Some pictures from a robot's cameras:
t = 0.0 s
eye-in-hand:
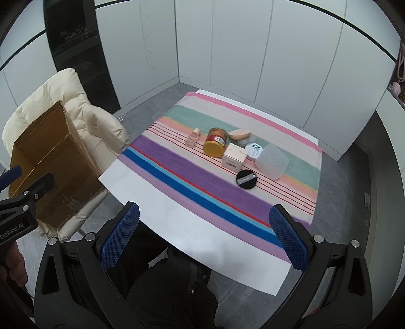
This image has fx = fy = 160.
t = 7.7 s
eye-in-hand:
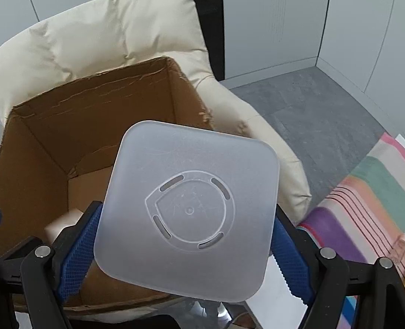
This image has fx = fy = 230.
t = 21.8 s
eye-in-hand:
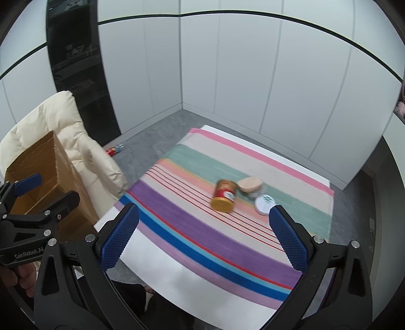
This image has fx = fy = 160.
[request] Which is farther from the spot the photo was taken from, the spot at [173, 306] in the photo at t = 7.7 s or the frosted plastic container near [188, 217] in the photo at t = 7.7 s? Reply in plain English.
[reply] Probably the spot at [173, 306] in the photo at t = 7.7 s.
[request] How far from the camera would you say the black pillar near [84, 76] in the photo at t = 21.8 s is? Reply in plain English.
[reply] 27.5 inches or so.
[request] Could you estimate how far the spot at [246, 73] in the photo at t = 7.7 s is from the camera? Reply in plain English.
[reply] It's 47.1 inches away.
